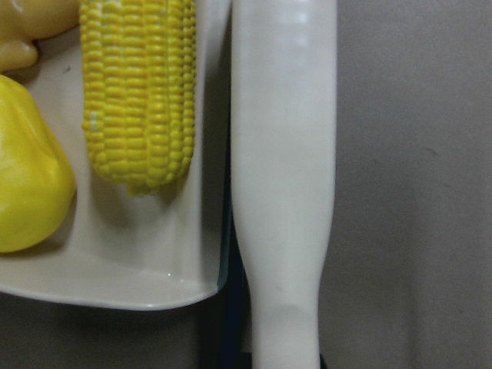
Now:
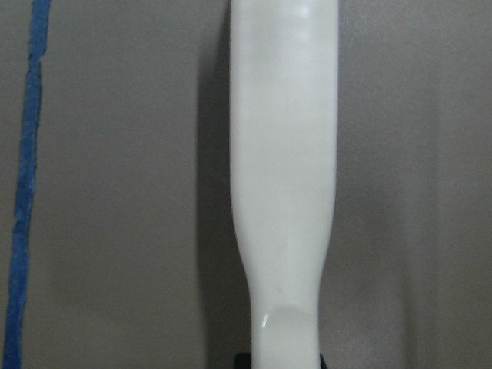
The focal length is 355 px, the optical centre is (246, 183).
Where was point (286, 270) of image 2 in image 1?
moved
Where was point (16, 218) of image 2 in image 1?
hidden
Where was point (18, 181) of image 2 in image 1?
hidden
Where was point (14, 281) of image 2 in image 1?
hidden
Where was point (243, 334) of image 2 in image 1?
[437, 281]
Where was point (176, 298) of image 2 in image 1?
[376, 246]
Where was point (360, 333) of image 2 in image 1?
out of view
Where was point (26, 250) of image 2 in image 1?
hidden
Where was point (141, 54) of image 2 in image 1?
[351, 33]
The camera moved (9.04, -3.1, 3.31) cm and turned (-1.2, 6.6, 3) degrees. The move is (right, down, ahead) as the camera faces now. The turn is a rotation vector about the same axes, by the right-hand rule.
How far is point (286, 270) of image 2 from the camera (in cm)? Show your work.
Match in image 1: it moved, so can't triangulate
Estimated depth ≈ 11.5 cm
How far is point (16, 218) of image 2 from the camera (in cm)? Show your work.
Match in image 1: hidden, so can't triangulate
Estimated depth ≈ 18.6 cm
